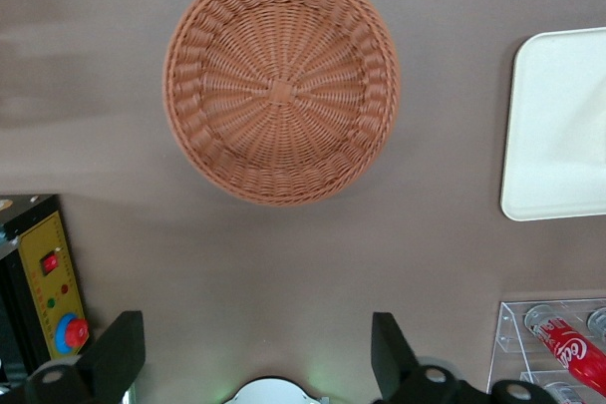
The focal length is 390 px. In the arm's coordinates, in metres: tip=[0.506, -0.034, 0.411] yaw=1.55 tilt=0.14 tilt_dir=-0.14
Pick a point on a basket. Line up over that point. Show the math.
Basket: at (282, 83)
Going straight down, the gripper lands at: (283, 145)
Error right in the image ≈ -0.001 m
Error up in the image ≈ 0.083 m
Image right, in the arm's axes = (cos(yaw), sin(yaw)) = (cos(1.55), sin(1.55)) = (0.021, 1.000)
Image up, in the arm's axes = (-sin(yaw), cos(yaw)) = (-1.000, 0.021)
Move = error right * image right + error up * image up = -0.001 * (0.021, 1.000) + 0.083 * (-1.000, 0.021) = (-0.083, 0.001) m
New position = tip + move = (0.506, -0.034) + (-0.083, 0.001) = (0.423, -0.033) m
Length of the move = sqrt((-0.083)^2 + 0.001^2) = 0.083 m
Lined up before the move (within 0.02 m)? 0.083 >= 0.02, so no
